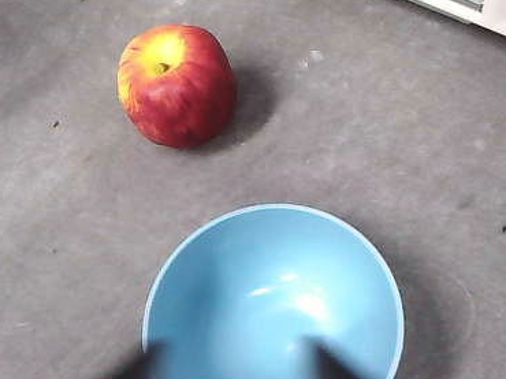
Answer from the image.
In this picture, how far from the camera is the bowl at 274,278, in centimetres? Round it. Approximately 34 centimetres.
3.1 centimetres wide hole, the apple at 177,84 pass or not no
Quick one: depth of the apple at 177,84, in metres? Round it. About 0.36 metres.
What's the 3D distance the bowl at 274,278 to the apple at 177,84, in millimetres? approx 124 millimetres
